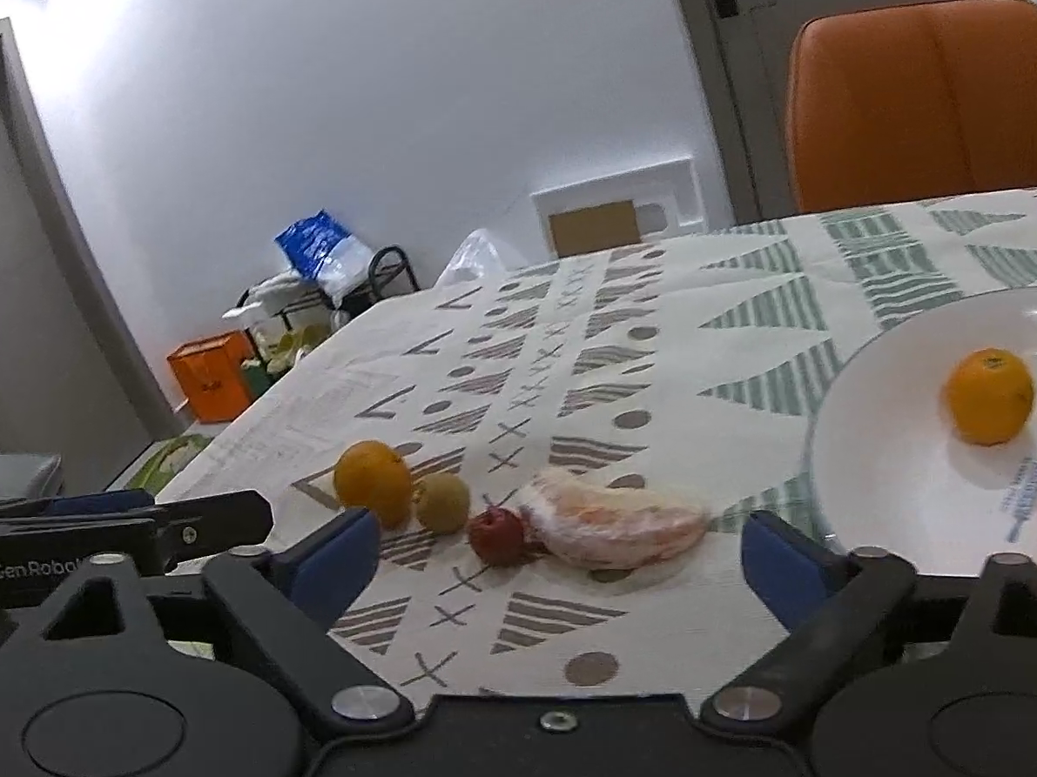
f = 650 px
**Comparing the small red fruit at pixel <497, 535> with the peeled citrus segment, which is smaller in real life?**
small red fruit

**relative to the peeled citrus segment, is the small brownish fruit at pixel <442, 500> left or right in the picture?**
left

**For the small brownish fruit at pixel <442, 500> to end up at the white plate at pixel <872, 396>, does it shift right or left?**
right

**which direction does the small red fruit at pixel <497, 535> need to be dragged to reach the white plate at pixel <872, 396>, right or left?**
right

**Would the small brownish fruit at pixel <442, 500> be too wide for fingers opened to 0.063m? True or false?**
false

